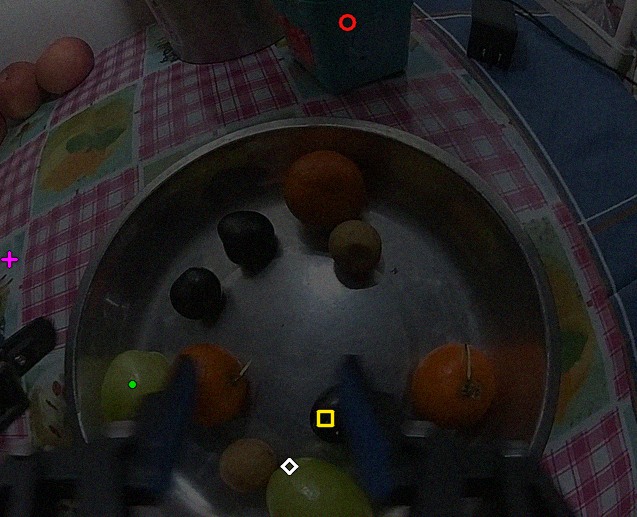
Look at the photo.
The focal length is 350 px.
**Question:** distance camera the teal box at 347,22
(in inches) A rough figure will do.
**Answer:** 7 inches

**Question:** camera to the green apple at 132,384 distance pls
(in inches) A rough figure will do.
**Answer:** 5 inches

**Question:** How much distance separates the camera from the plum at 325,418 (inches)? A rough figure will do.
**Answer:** 5 inches

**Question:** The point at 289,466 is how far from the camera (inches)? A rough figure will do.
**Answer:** 5 inches

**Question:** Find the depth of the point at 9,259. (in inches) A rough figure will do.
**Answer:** 8 inches

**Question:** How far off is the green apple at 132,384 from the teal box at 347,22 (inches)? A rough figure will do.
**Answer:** 9 inches

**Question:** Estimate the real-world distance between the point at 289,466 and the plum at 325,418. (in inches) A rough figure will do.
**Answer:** 1 inch

